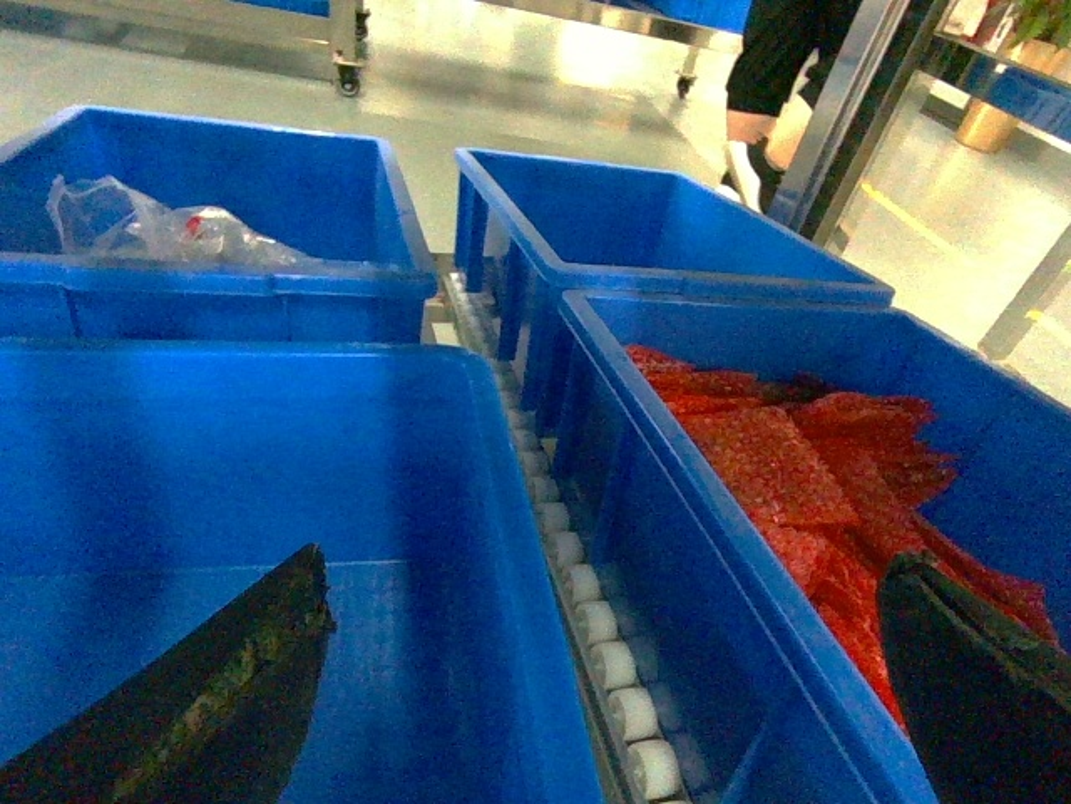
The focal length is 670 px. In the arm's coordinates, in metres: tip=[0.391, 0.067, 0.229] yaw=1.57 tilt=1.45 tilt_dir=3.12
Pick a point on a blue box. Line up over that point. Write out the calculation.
Blue box: pixel (169, 469)
Going straight down, the gripper lands: below the picture
Offset right in the picture ≈ -0.197 m
Offset up in the picture ≈ 0.217 m
Picture right, in the arm's axes = (cos(yaw), sin(yaw)) = (cos(1.57), sin(1.57)) = (0.001, 1.000)
Picture up, in the arm's axes = (-sin(yaw), cos(yaw)) = (-1.000, 0.001)
Move = offset right * picture right + offset up * picture up = -0.197 * (0.001, 1.000) + 0.217 * (-1.000, 0.001) = (-0.217, -0.197) m
Target = tip + move = (0.391, 0.067) + (-0.217, -0.197) = (0.174, -0.130) m
Distance to move = sqrt((-0.217)^2 + (-0.197)^2) = 0.293 m
Lined up before moving (within 0.02 m)? 0.293 >= 0.02, so no
